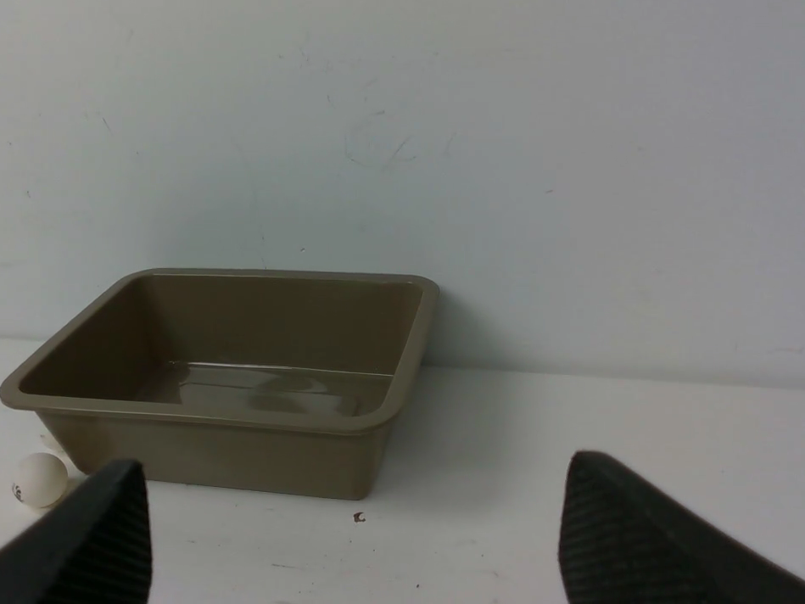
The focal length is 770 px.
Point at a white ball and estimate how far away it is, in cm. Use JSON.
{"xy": [38, 486], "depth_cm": 57.1}
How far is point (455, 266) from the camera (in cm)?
67.2
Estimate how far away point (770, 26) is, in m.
0.522
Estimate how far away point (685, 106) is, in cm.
56.1
